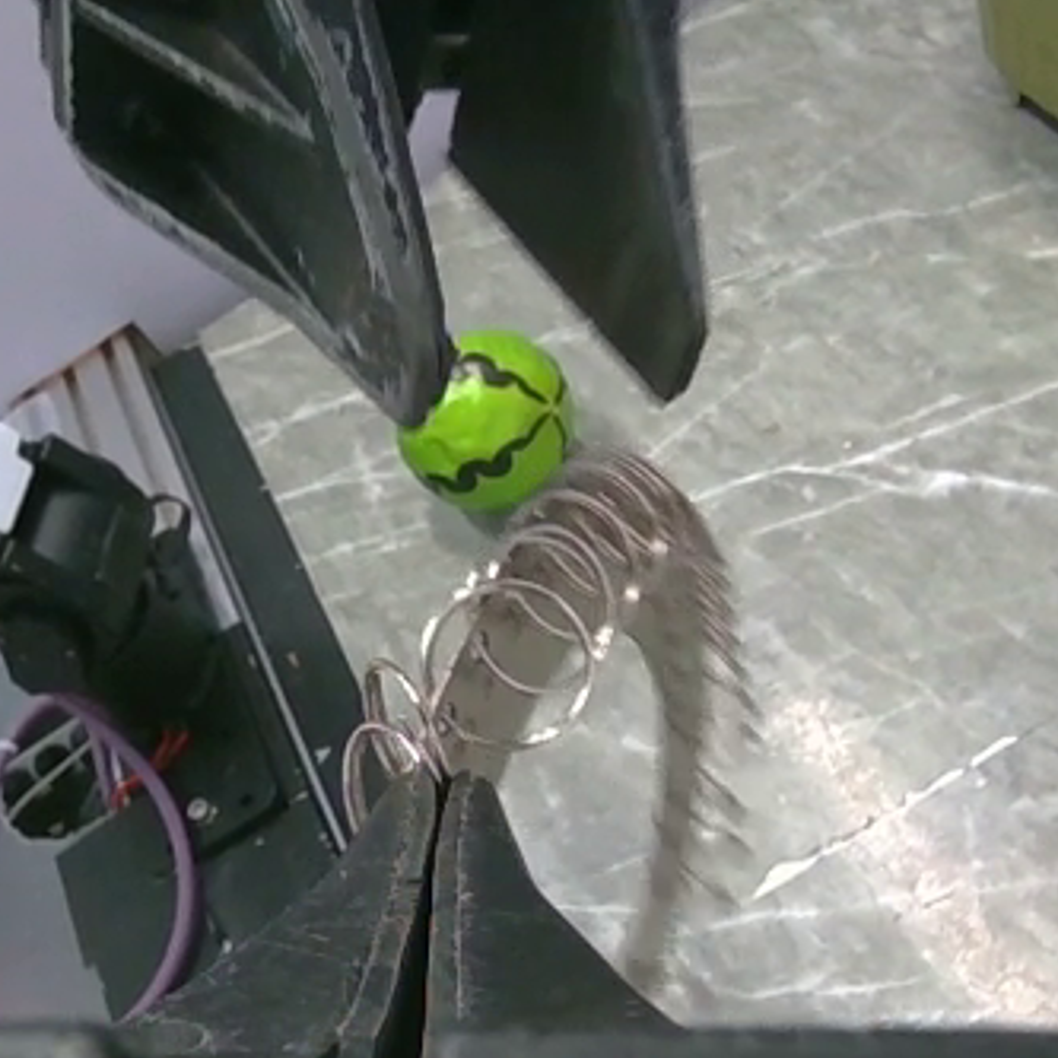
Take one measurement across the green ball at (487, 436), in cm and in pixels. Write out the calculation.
Actual span ≈ 7.8 cm
Opposite edges: (448, 500), (540, 352)
Span in pixels = √((540 - 448)² + (500 - 352)²) = 174 px
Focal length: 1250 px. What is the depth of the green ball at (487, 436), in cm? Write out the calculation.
Distance from the camera = focal length × actual span / span in pixels = 1250 × 7.8 / 174 = 56.0 cm
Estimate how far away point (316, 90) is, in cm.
15.3
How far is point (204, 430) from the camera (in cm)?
73.1
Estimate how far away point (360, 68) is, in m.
0.15
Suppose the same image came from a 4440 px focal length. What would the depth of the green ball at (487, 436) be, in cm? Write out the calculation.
Distance from the camera = focal length × actual span / span in pixels = 4440 × 7.8 / 174 = 199.0 cm
